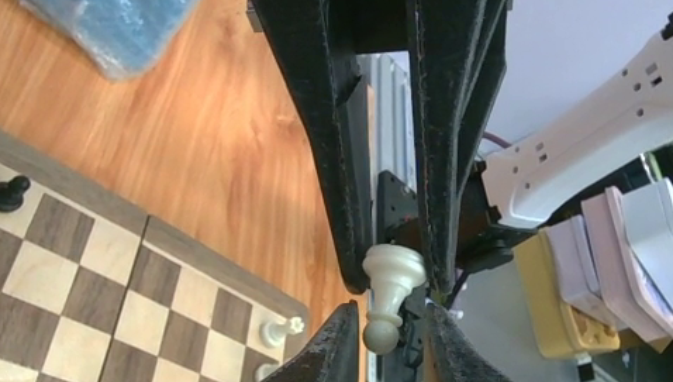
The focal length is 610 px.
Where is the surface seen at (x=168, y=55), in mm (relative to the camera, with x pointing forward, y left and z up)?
(503, 130, 105)

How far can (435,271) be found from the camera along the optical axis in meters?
0.14

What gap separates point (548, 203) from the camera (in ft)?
1.67

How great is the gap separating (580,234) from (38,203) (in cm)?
69.4

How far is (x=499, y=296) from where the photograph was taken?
0.79 metres

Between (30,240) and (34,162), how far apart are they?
4.6 cm

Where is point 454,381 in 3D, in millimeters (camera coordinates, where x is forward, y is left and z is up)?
(90, -18, -29)

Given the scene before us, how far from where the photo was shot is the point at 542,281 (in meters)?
0.84

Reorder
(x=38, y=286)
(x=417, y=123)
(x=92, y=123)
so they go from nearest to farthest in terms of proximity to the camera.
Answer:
(x=417, y=123) → (x=38, y=286) → (x=92, y=123)

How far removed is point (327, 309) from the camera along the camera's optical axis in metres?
0.52

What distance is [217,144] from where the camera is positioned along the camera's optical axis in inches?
19.77

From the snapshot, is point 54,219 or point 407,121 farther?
point 407,121

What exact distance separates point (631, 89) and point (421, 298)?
354 millimetres

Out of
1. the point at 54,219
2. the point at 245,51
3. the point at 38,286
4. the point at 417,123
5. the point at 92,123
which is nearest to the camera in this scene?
the point at 417,123

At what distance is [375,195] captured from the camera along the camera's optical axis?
663 millimetres

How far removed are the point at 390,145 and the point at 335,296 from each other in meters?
0.26

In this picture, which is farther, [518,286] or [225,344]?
[518,286]

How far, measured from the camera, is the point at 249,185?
1.676 ft

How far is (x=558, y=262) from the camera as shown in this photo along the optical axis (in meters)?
0.83

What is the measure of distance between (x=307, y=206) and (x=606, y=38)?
1.602 feet

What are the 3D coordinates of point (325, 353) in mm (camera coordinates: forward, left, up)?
(104, 2, -28)

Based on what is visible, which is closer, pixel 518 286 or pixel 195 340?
pixel 195 340
